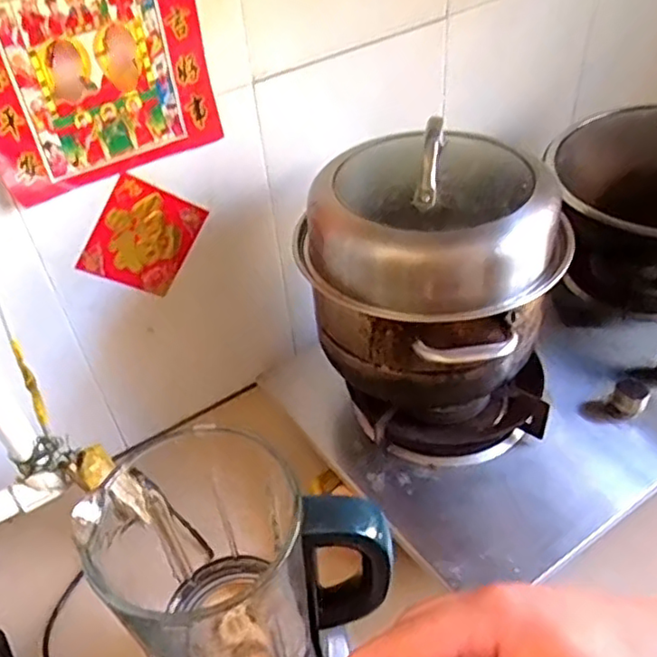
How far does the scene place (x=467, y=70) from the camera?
50.44 inches

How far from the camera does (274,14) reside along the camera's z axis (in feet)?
2.844

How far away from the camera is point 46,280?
73.0 cm

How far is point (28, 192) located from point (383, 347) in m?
0.404

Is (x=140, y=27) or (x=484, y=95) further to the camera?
(x=484, y=95)

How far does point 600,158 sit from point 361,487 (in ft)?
1.990

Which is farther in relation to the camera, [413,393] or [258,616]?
[413,393]

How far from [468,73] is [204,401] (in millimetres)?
824

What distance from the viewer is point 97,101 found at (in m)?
0.670

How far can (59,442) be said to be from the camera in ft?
2.304

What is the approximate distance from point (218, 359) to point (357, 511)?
55.4 centimetres

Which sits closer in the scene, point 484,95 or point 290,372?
point 290,372

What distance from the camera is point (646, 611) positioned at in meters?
0.290

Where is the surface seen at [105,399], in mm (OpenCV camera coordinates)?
(-303, 98, 857)

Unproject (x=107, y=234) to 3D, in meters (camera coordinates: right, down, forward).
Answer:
(-0.260, -0.108, 0.747)

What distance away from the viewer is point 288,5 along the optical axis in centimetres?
85.9

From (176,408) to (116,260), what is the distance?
260 mm

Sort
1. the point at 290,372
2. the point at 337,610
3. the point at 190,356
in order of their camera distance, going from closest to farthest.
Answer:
1. the point at 337,610
2. the point at 190,356
3. the point at 290,372

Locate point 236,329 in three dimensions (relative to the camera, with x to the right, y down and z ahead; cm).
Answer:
(-13.4, 0.4, 92.9)

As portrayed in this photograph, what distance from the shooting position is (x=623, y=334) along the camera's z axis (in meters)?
0.948

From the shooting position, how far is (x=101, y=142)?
0.692 m

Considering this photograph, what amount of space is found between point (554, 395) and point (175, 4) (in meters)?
0.741

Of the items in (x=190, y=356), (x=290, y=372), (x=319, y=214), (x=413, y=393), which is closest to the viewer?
(x=319, y=214)
